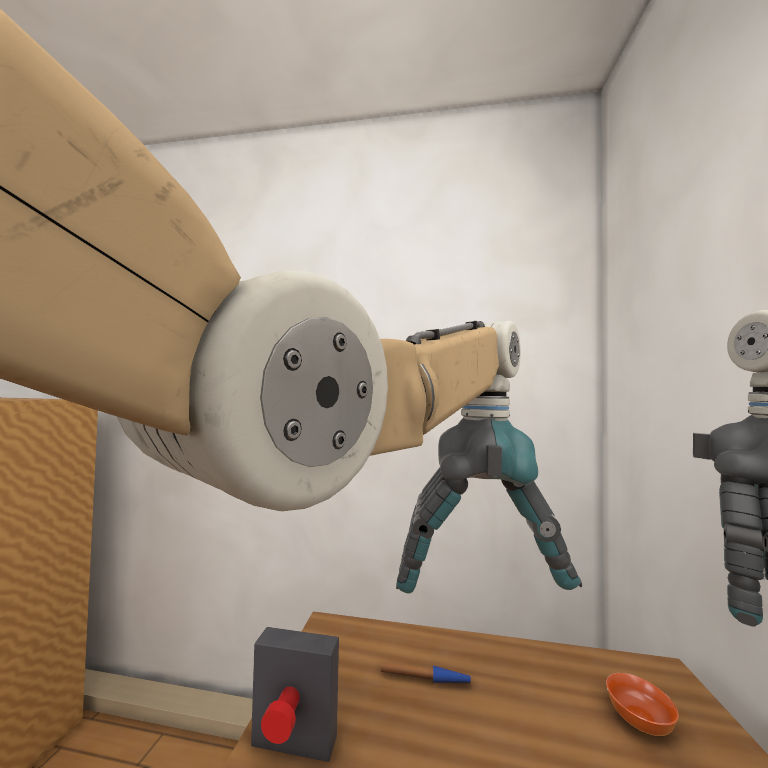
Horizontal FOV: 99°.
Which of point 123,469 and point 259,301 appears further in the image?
point 123,469

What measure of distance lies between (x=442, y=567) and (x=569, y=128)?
1.818m

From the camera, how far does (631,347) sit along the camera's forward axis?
3.487 ft

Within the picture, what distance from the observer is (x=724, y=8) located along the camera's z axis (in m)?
0.730

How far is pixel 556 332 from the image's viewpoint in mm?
1280

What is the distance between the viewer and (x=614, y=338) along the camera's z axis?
1.166 metres

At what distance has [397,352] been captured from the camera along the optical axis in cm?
20.5

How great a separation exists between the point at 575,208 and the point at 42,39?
6.573 feet

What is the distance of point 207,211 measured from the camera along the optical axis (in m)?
1.544

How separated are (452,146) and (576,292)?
2.602 feet

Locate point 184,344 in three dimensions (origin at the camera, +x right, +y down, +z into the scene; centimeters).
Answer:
(-5.8, -1.2, 9.6)

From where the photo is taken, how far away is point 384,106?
4.508 feet

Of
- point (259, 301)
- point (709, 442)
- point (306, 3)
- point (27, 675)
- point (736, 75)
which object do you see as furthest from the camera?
point (27, 675)

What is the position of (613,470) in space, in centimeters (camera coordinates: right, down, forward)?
(81.2, 30.6, 116.1)

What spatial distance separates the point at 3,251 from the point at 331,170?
1671 millimetres

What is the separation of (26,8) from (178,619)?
231.5 centimetres

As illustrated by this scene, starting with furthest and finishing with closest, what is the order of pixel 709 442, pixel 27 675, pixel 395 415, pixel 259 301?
pixel 27 675
pixel 709 442
pixel 395 415
pixel 259 301

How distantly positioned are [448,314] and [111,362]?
4.394 feet

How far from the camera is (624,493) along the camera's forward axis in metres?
1.091

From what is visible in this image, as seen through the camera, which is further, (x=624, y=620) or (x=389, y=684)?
(x=624, y=620)

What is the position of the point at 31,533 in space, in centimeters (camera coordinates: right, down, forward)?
(-123.9, 52.5, 115.3)

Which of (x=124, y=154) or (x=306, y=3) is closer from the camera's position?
(x=124, y=154)

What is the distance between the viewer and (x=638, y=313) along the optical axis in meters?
1.028
